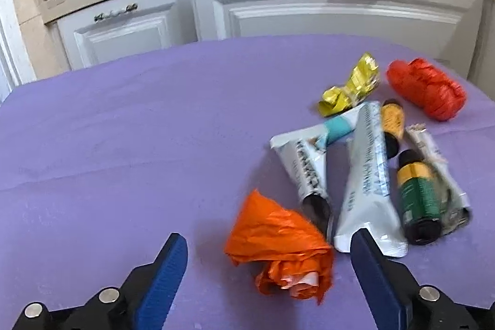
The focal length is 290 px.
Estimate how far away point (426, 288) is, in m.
0.073
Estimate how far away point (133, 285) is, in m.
0.078
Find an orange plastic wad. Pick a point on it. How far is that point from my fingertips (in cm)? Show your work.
Where the fingertips would meet: pixel (267, 239), depth ≈ 13.1 cm
Orange plastic wad: pixel (268, 233), depth ≈ 12.0 cm
Ahead = object depth − fingertip depth = 12.0 − 13.1 = -1.1 cm
Right of the fingertips ≈ 0.0 cm
Down from the fingertips ≈ -0.5 cm
Straight-line distance = √(ahead² + right² + down²) = √((-1.1)² + 0.0² + (-0.5)²) = 1.2 cm
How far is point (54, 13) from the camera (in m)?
0.499
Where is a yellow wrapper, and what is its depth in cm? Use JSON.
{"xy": [363, 78], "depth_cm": 26.5}
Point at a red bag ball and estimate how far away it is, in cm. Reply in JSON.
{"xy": [423, 84], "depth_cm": 23.3}
